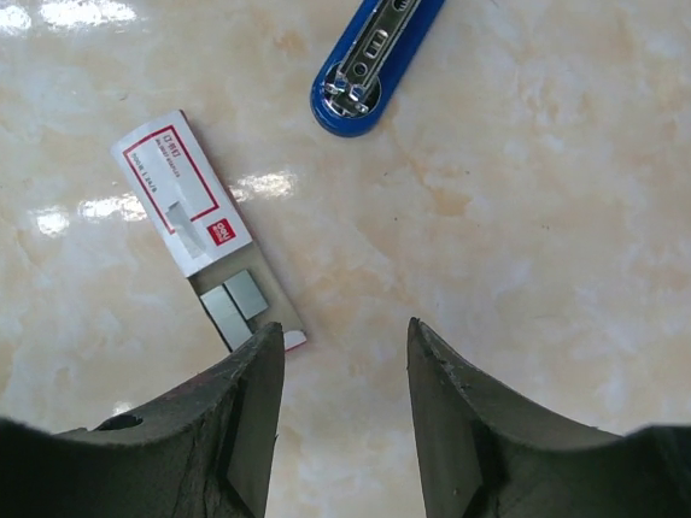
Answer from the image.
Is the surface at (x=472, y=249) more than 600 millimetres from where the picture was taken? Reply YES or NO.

NO.

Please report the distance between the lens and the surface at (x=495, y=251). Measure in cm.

Approximately 24.9 centimetres.

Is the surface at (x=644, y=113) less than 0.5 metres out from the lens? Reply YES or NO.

YES.

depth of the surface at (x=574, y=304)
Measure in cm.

Approximately 25.4 centimetres.

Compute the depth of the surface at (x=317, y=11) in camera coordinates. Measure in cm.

Approximately 23.8 centimetres.

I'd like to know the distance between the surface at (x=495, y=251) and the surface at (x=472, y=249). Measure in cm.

Approximately 1.3 centimetres.

